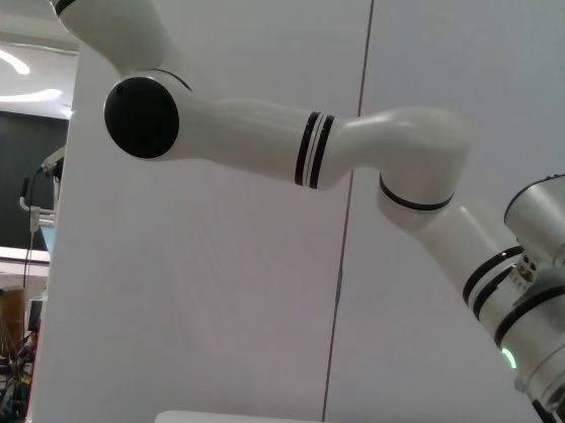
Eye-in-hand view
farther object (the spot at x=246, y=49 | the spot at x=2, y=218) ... the spot at x=2, y=218
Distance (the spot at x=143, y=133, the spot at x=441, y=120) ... 21.3 cm
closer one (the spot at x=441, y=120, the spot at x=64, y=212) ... the spot at x=441, y=120
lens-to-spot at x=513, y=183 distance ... 85.7 cm
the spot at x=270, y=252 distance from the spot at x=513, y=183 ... 35.4 cm
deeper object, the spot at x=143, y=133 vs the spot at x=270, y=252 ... the spot at x=270, y=252
